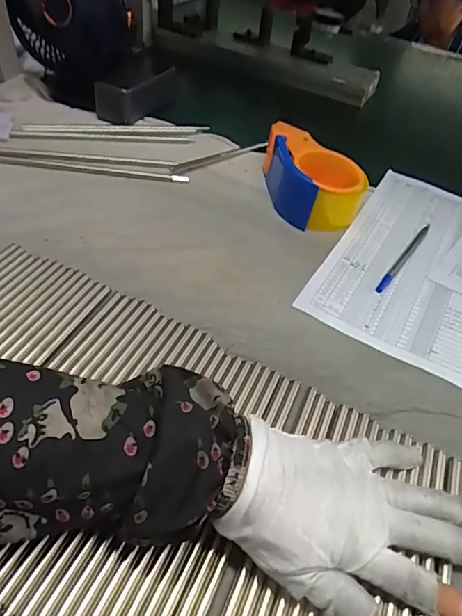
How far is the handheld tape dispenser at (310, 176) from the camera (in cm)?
52.0
